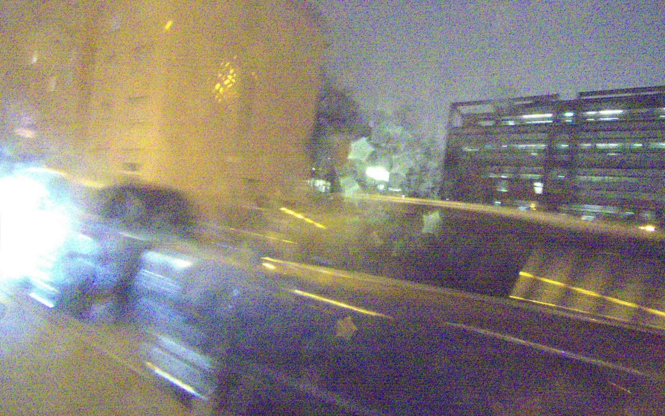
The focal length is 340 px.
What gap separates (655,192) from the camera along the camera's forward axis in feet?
110

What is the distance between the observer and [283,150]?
24.8 meters

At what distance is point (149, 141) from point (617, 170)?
42.7 m

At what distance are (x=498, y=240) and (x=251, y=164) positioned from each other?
71.9ft

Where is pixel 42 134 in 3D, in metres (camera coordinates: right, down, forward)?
(-9.36, -2.56, 10.98)

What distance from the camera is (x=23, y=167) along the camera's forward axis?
425 inches

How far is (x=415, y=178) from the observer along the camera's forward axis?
40612 mm

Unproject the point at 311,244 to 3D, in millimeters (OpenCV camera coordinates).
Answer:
(-147, 171, 2189)

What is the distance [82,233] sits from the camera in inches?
150

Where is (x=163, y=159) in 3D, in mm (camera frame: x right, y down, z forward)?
(-8790, -2876, 17626)

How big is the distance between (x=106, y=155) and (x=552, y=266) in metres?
24.4

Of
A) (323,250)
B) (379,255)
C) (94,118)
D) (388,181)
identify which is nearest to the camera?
(379,255)

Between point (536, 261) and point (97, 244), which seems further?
point (97, 244)

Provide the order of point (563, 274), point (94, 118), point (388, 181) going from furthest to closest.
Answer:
1. point (388, 181)
2. point (94, 118)
3. point (563, 274)

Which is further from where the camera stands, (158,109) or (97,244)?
(158,109)

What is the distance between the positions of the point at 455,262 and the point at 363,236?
0.53 meters

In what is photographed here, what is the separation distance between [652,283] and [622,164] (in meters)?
44.3

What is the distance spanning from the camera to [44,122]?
1097 cm

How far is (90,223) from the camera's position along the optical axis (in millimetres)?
3818

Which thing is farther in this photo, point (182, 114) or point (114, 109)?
point (114, 109)

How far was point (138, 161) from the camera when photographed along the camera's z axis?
18744 millimetres

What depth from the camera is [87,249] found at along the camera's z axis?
374 cm

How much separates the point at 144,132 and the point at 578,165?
136 ft
